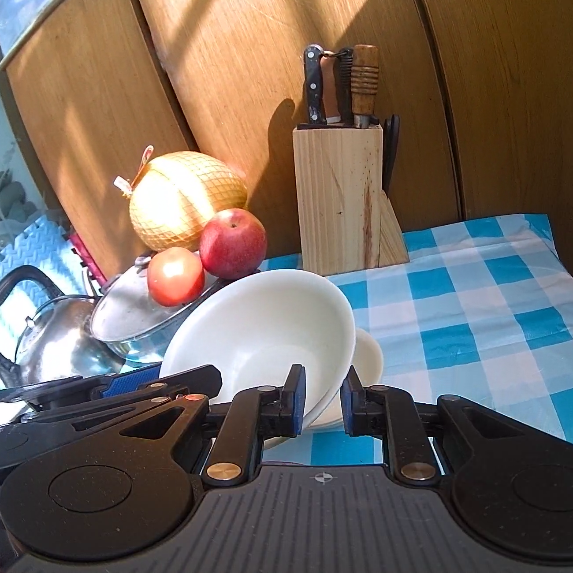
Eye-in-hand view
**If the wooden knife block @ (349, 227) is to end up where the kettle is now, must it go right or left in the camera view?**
left

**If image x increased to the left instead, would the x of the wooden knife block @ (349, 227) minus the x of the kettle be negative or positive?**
negative

